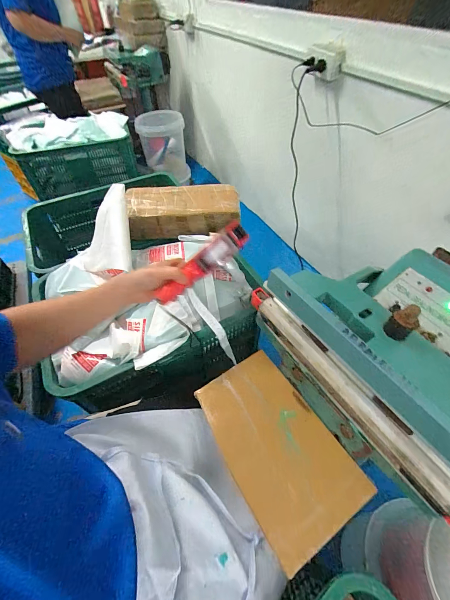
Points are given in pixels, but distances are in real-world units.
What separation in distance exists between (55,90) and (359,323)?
5.354 ft

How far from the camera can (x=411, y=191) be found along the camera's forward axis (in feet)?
3.289

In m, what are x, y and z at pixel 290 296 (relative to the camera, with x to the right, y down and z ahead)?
(0.101, -0.005, 0.424)

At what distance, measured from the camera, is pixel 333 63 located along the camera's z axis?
34.51 inches

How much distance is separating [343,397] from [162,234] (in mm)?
604

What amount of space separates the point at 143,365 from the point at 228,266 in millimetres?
377

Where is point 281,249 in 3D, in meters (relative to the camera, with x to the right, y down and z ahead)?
(0.306, -0.275, 1.489)

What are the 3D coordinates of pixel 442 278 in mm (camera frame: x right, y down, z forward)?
(346, -35, 438)

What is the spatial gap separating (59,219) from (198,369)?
744 mm

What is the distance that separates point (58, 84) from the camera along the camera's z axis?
1.232 metres

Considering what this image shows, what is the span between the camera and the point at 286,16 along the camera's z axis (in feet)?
3.239

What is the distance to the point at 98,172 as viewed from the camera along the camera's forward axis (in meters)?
1.271

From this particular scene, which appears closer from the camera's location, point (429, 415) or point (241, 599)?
point (429, 415)

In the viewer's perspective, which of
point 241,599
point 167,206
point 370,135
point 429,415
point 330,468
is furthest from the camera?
point 370,135

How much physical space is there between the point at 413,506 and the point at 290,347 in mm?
558

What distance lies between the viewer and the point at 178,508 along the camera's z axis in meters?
0.381

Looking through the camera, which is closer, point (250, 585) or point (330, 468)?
point (250, 585)

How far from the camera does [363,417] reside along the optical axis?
0.383 m

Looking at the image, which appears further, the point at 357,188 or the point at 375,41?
the point at 357,188

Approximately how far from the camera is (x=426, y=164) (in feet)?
2.895

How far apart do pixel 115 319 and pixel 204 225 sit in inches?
13.33

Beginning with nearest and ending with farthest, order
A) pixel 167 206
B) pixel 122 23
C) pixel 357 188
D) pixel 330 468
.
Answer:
pixel 330 468 → pixel 167 206 → pixel 357 188 → pixel 122 23

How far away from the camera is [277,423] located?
0.479m
